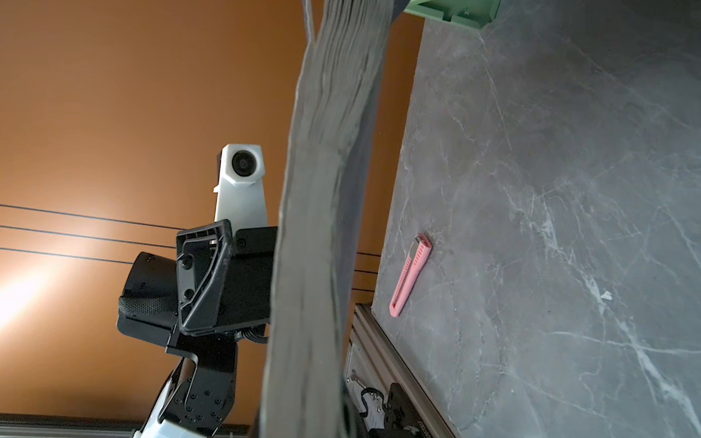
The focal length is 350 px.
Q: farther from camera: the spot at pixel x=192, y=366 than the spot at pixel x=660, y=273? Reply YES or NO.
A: YES
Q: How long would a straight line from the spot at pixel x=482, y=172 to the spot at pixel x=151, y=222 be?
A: 22.0 inches
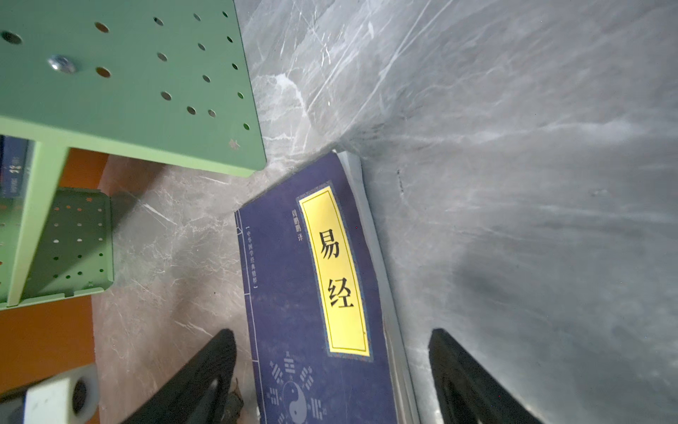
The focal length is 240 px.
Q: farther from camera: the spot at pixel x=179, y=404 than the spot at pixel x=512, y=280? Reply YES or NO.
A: NO
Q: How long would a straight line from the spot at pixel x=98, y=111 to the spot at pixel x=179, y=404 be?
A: 5.3 inches
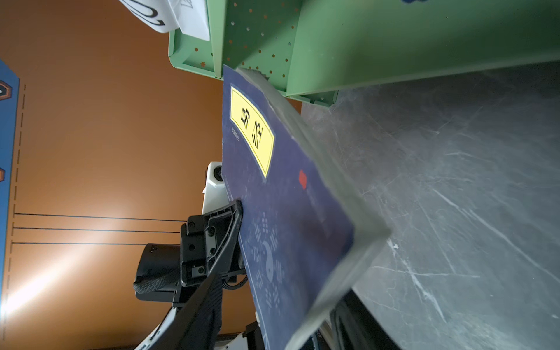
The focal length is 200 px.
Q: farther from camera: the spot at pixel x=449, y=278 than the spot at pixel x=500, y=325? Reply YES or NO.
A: YES
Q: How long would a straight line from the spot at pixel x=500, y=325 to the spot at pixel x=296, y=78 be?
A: 15.5 inches
